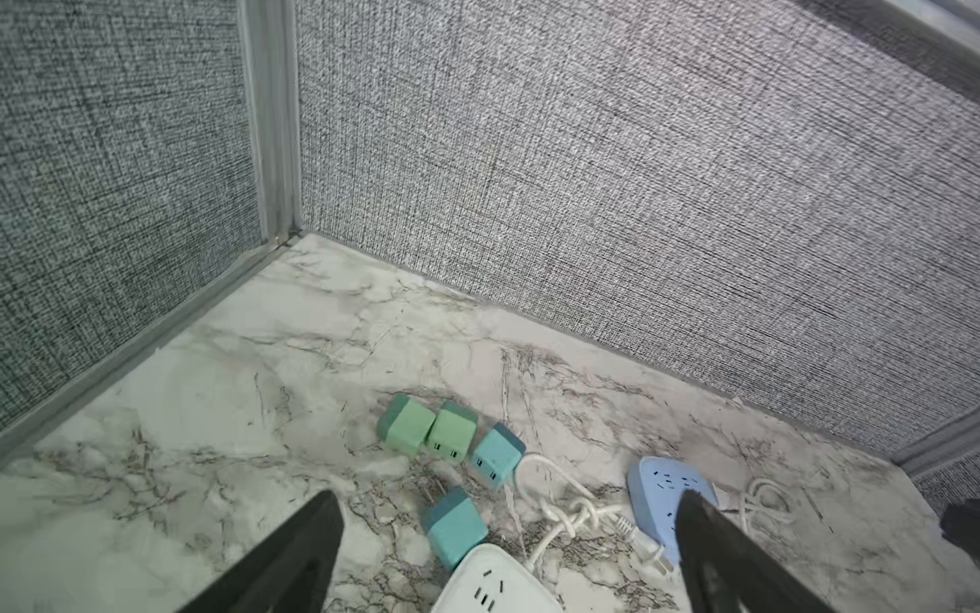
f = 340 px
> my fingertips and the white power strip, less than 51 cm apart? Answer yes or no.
yes
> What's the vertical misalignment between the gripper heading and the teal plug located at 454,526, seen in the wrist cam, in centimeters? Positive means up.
-18.4
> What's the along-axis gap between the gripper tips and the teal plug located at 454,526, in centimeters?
11.3
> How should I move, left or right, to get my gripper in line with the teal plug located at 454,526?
left
